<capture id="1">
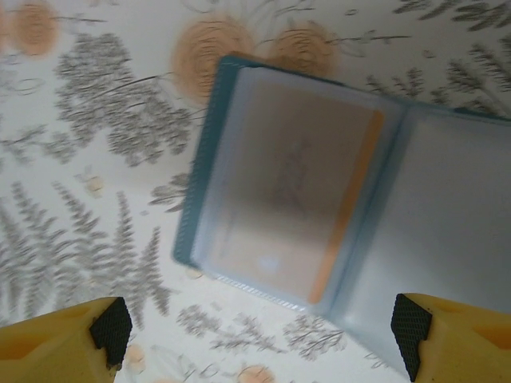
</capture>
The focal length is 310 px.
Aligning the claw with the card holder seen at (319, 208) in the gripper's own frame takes 2.5 cm to the right and 1.0 cm up.
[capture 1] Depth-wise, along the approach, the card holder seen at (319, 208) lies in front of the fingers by 4.7 cm.
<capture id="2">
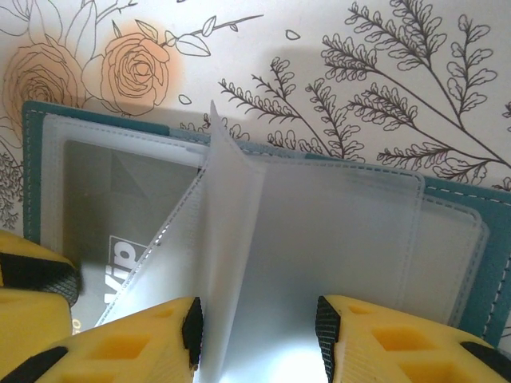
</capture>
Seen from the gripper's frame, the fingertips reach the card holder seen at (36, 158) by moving 8.6 cm to the left, 3.3 cm up and 4.3 cm forward.
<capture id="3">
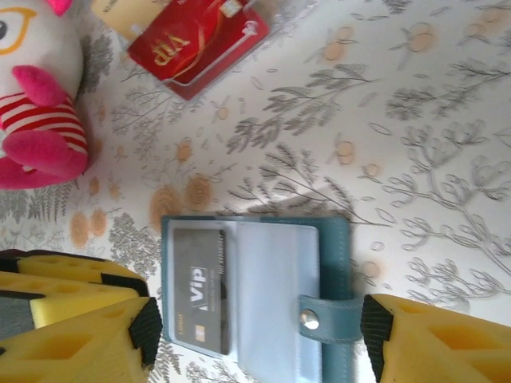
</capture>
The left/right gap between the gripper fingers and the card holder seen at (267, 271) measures 0.6 cm to the right.
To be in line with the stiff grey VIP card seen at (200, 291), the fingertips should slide 4.2 cm to the left.
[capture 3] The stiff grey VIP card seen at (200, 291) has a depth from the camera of 22.7 cm.
